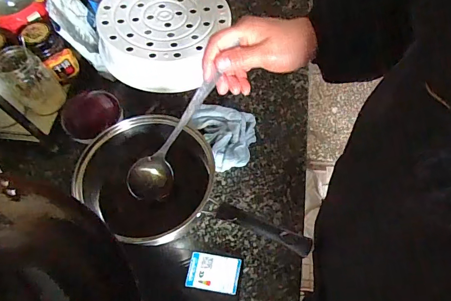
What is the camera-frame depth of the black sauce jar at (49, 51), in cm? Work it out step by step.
Edge pixels: (26, 25), (76, 76)
True size parallel to the image plane ≈ 12.0 cm
Apparent size = sqrt((76 - 26)^2 + (76 - 25)^2) = 71 px
Focal length ≈ 360 px
Depth = focal length * true size / apparent size = 360 * 12.0 / 71 = 60.8 cm
